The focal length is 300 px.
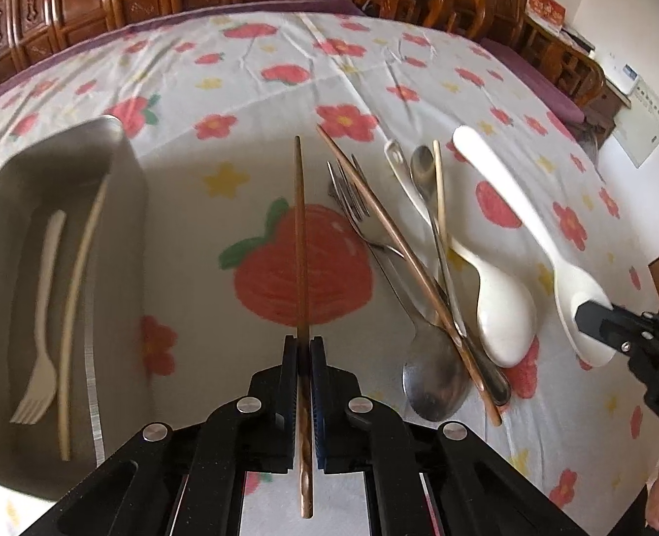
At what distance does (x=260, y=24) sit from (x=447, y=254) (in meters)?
0.429

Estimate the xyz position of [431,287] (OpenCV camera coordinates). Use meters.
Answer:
(0.053, 0.010, 0.153)

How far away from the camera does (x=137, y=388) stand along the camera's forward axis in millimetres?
110

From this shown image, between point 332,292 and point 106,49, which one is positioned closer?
point 332,292

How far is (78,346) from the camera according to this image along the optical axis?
0.122 meters

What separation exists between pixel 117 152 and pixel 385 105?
0.232 m

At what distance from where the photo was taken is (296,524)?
0.105m

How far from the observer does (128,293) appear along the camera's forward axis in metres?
0.125

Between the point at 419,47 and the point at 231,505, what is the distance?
1.759 ft

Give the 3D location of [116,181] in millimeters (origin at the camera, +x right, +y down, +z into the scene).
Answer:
(-107, -45, 121)

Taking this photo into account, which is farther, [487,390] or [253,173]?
[253,173]

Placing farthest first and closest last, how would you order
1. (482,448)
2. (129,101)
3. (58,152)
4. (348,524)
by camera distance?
(129,101) > (58,152) > (348,524) > (482,448)

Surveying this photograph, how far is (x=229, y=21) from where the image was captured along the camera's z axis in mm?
342

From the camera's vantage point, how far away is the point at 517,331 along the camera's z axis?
147 millimetres

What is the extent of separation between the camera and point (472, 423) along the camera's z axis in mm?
139

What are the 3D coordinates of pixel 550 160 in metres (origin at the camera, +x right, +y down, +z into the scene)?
(0.274, -0.129, 0.281)

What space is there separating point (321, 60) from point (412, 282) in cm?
27.6

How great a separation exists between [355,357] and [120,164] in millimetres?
161

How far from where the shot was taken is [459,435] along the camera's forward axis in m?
0.065

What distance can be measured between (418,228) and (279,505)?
0.589 feet

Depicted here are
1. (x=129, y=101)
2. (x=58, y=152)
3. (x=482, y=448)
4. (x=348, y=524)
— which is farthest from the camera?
(x=129, y=101)

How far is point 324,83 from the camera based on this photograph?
0.263m

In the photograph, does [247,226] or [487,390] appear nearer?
[487,390]
